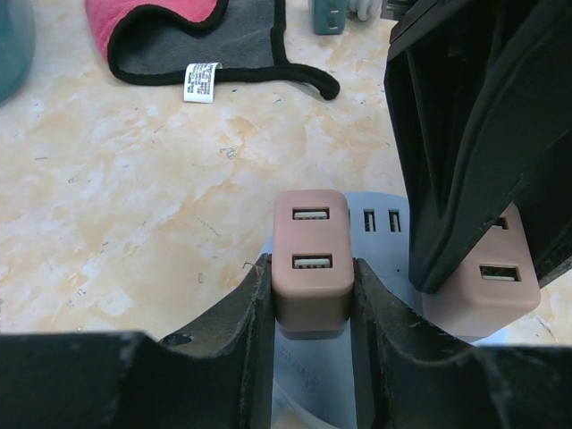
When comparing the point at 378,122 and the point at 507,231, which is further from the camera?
the point at 378,122

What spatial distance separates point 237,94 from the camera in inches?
11.09

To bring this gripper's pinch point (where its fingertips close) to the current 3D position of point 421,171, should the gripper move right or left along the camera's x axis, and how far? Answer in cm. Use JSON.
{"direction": "right", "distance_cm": 3.4}

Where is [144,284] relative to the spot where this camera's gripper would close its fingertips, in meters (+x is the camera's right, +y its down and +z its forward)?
(-0.082, 0.016, 0.051)

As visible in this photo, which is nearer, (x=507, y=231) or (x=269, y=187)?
(x=507, y=231)

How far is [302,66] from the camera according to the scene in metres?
0.282

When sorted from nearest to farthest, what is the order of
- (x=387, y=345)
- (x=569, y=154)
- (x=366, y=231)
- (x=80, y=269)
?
(x=387, y=345) < (x=569, y=154) < (x=366, y=231) < (x=80, y=269)

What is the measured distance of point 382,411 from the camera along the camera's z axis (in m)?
0.066

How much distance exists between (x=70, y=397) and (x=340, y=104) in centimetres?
26.4

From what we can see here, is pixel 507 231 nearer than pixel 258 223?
Yes

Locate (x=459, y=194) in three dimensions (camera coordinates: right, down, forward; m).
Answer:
(0.041, -0.005, 0.088)

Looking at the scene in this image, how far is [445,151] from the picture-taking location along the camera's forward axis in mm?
104

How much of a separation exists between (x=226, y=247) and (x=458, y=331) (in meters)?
0.125

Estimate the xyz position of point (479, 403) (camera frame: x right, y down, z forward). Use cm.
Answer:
(1.8, 1.8, 3.5)

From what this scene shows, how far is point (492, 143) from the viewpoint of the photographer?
72 mm

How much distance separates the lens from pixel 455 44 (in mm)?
87

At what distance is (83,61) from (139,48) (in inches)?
1.90

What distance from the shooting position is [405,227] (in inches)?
7.04

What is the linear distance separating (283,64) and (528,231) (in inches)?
8.70

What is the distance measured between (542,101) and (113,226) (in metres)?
0.213

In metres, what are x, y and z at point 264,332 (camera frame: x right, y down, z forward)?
(-0.005, 0.026, 0.084)

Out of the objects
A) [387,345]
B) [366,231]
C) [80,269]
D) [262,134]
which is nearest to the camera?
[387,345]

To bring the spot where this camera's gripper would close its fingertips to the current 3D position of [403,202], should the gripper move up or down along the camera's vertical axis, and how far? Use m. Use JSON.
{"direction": "up", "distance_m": 0.025}

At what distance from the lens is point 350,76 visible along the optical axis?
0.290 metres

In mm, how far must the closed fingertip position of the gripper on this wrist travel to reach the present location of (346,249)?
30

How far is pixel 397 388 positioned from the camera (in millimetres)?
55

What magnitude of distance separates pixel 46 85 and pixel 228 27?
0.472 feet
